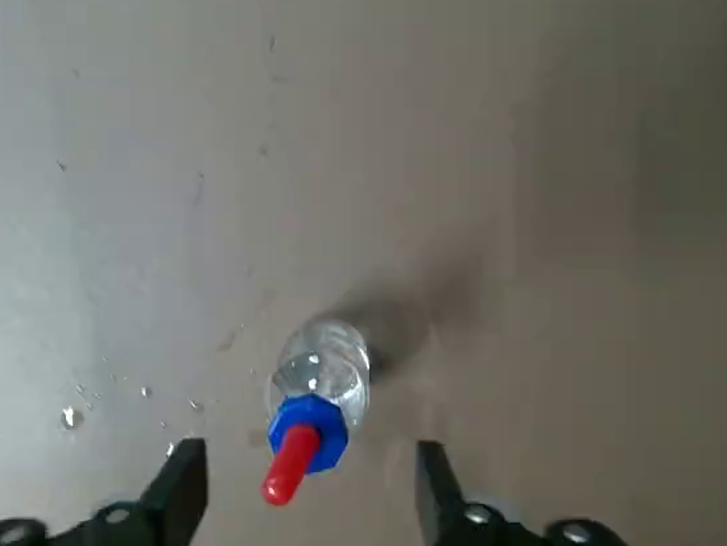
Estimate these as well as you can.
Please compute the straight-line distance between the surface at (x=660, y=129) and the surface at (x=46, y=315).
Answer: 15.6 in.
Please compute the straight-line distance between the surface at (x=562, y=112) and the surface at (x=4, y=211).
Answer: 13.6 in.
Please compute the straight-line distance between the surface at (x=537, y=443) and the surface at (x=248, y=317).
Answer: 8.2 in.
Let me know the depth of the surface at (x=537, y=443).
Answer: 13.5 in.
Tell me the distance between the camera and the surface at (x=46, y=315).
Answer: 12.6 in.
